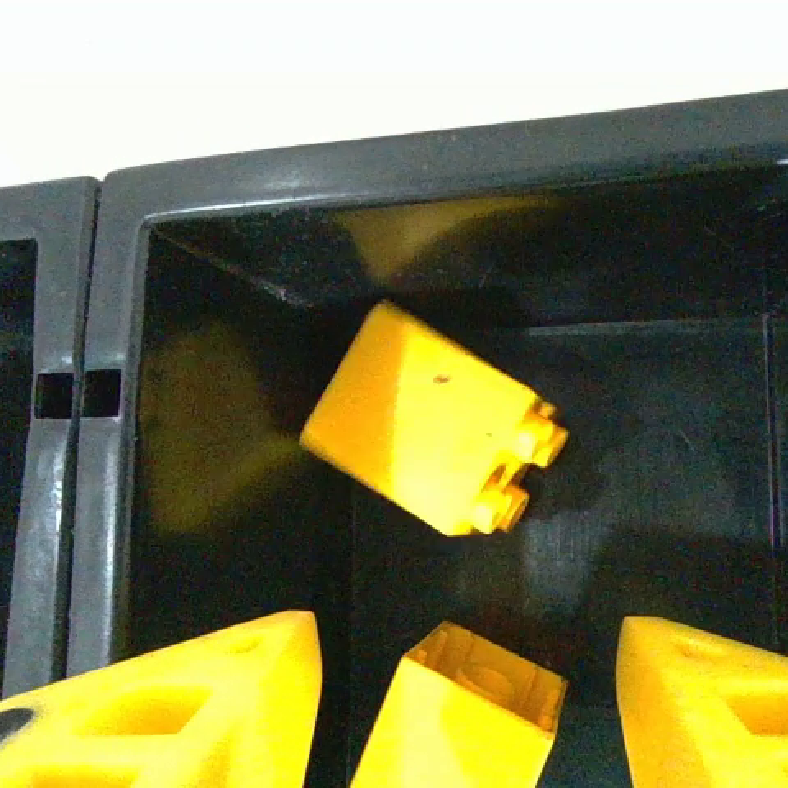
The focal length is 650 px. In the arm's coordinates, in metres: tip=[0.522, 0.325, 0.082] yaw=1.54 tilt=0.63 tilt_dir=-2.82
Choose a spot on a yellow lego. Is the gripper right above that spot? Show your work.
Yellow lego: at (460, 716)
Where the gripper would land: (535, 594)
Gap right in the image ≈ -0.009 m
Gap up in the image ≈ -0.019 m
Image right, in the arm's axes = (cos(yaw), sin(yaw)) = (cos(1.54), sin(1.54)) = (0.031, 1.000)
Image up, in the arm's axes = (-sin(yaw), cos(yaw)) = (-1.000, 0.031)
Move = gap right × image right + gap up × image up = -0.009 × (0.031, 1.000) + (-0.019) × (-1.000, 0.031) = (0.019, -0.010) m
New position = tip + move = (0.522, 0.325) + (0.019, -0.010) = (0.541, 0.315) m
Length of the move = √(0.019² + (-0.010)²) = 0.021 m
Lined up (within 0.02 m)? 0.021 ≥ 0.02, so no
